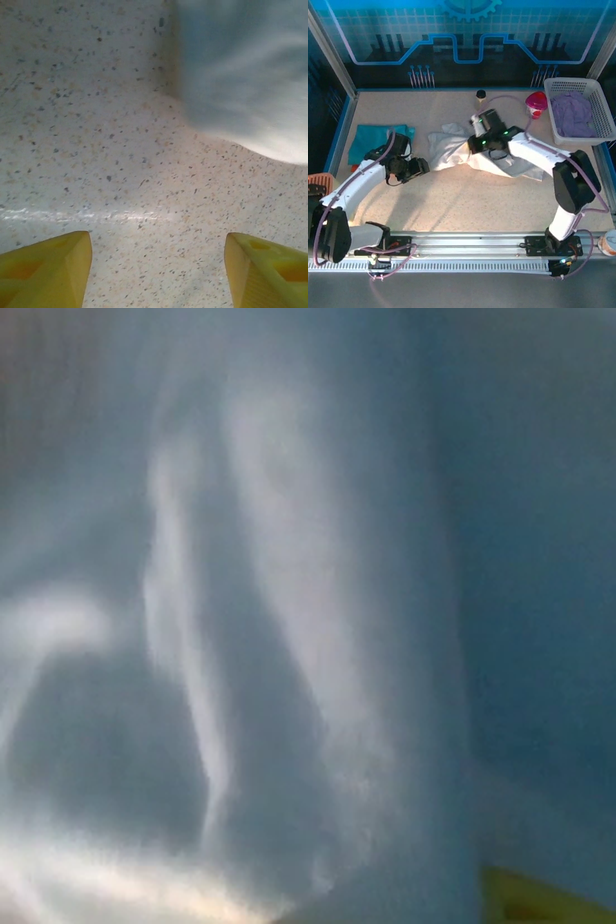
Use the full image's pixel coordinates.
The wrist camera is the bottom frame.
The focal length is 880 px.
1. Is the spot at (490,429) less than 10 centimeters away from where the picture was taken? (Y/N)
N
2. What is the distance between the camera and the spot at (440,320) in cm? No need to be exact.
21
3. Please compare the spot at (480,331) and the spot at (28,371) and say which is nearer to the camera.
spot at (480,331)
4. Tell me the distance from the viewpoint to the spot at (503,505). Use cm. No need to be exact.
20
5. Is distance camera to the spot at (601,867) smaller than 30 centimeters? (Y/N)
Y
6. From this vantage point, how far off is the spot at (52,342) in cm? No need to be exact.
27
